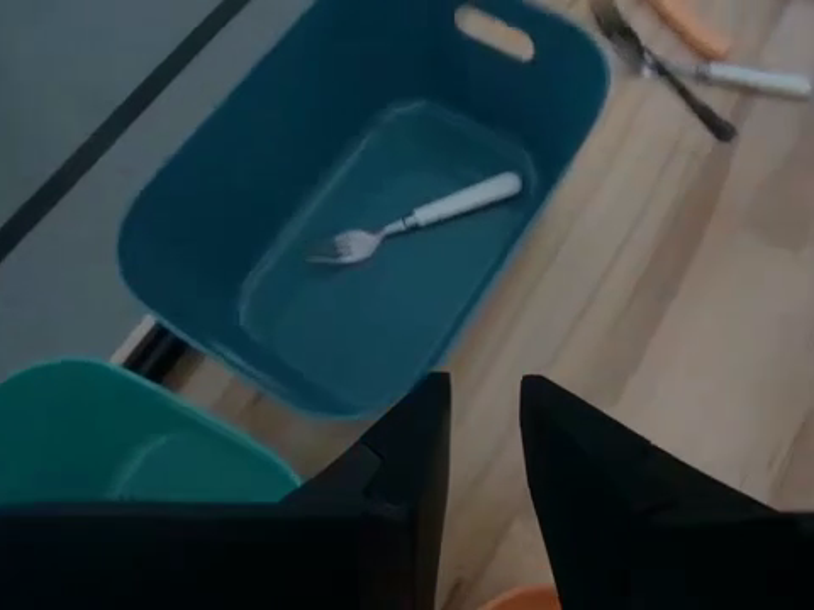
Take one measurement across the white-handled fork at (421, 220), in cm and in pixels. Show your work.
Physical size ≈ 16.7 cm
Opposite edges: (310, 262), (521, 184)
Size in pixels = √((521 - 310)² + (262 - 184)²) = 225 px
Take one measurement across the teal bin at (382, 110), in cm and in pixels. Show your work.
Physical size ≈ 20.6 cm
Opposite edges: (236, 88), (505, 263)
Size in pixels = √((505 - 236)² + (263 - 88)²) = 321 px
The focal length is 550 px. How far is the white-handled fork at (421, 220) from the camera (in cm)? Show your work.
Depth = focal length × physical size / size in pixels = 550 × 16.7 / 225 = 40.8 cm
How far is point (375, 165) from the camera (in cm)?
42.8
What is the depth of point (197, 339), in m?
0.274
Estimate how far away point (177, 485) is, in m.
0.349
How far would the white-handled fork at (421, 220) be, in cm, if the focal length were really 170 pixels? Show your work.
Depth = focal length × physical size / size in pixels = 170 × 16.7 / 225 = 12.6 cm
